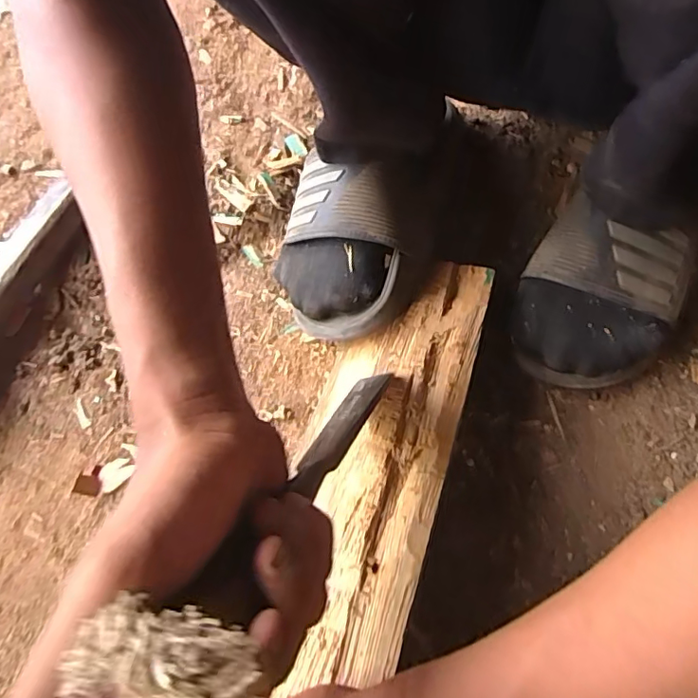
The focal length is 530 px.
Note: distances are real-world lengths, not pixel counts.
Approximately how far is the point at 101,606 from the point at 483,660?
0.438 feet

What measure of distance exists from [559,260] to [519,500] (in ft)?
0.522

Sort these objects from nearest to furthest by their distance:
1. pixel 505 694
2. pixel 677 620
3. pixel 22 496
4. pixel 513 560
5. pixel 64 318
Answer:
pixel 677 620
pixel 505 694
pixel 513 560
pixel 22 496
pixel 64 318

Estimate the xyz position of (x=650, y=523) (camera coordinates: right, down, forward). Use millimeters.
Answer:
(109, 61, 190)

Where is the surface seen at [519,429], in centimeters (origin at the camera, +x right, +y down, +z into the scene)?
(11.7, 5.1, 36.0)

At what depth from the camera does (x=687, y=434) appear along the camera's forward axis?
342mm

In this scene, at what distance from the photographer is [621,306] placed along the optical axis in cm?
34.2

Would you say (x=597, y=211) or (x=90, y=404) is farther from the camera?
(x=90, y=404)

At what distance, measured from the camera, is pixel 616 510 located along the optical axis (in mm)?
331

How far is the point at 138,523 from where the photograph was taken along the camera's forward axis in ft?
0.593

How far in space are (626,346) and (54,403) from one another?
1.303ft

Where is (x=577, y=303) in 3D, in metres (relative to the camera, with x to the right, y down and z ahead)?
(0.158, -0.033, 0.348)

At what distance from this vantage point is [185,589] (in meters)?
0.190

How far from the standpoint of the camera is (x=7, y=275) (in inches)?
16.80

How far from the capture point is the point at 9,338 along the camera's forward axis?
0.420 m

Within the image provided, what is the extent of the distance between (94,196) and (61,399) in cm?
22.3

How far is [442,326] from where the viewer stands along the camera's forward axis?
1.151 feet

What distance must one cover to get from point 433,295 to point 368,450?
115 mm

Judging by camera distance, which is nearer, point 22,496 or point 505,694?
point 505,694

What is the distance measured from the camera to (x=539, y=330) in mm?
355

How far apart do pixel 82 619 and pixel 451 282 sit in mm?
276

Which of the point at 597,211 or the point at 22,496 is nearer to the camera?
the point at 597,211

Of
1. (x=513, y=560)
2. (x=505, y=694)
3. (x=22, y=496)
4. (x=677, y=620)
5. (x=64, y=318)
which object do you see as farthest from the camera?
(x=64, y=318)
